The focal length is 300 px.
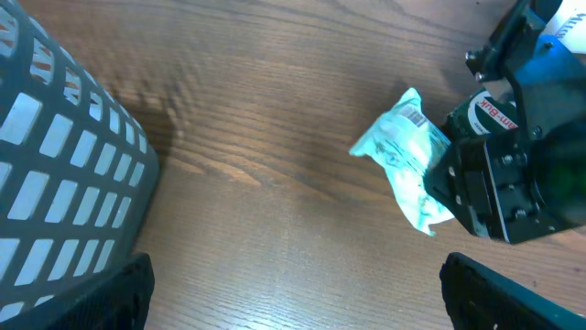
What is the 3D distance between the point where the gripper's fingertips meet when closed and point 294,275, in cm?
19.1

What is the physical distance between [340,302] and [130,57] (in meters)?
0.37

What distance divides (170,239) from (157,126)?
12.7 centimetres

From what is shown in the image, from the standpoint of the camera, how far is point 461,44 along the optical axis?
0.33 meters

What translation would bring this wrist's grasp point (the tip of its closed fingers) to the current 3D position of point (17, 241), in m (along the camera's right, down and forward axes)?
(-0.149, 0.007, 0.064)

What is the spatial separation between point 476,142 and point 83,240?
0.902ft

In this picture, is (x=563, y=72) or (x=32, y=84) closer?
(x=32, y=84)

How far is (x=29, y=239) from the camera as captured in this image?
6.52 inches

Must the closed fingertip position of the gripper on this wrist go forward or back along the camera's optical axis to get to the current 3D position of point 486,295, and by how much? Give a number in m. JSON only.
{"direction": "back", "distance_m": 0.026}

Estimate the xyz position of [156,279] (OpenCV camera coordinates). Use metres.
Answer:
(-0.134, 0.108, 0.284)

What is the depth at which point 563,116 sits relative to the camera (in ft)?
0.57

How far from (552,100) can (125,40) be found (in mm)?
435

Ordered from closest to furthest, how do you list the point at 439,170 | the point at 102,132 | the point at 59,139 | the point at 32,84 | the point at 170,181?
the point at 32,84
the point at 59,139
the point at 102,132
the point at 439,170
the point at 170,181

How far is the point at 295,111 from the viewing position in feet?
1.06

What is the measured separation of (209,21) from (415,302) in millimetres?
385

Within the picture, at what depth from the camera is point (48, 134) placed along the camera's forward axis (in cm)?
16.2

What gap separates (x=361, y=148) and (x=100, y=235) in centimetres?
23.5

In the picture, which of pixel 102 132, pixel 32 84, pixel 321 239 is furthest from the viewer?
pixel 321 239

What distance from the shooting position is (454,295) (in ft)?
0.28

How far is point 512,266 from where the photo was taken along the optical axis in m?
0.26

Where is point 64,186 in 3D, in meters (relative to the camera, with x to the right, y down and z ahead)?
(-0.142, 0.013, 0.181)

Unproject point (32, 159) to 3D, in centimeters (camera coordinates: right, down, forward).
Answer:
(-13.9, -0.3, 15.6)

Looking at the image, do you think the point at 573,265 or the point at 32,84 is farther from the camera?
the point at 573,265

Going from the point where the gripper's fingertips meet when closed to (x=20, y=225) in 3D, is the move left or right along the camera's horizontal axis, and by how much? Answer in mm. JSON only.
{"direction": "left", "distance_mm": 146}

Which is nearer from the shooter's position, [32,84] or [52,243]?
[32,84]

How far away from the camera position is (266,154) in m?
0.31

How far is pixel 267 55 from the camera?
347 mm
